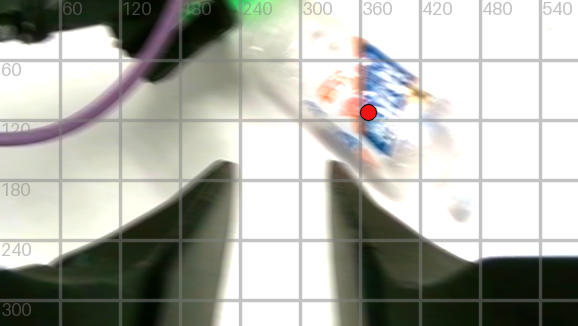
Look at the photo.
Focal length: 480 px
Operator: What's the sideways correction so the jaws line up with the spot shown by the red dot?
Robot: right: 4.7 centimetres
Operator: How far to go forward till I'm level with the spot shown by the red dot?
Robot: approximately 11.1 centimetres
